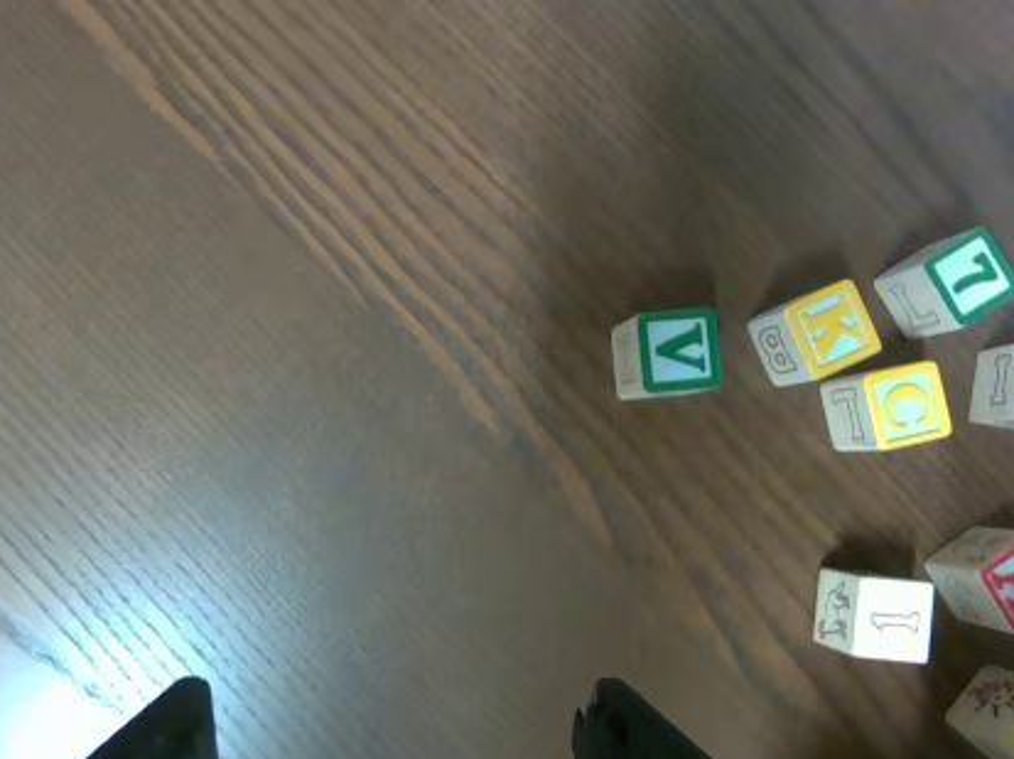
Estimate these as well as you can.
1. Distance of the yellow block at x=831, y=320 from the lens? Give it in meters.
It's roughly 0.300 meters from the lens.
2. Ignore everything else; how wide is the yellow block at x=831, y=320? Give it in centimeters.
About 2.9 centimeters.
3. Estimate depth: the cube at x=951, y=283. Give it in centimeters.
Roughly 30.1 centimeters.
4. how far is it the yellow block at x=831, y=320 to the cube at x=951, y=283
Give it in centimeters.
Around 5.0 centimeters.
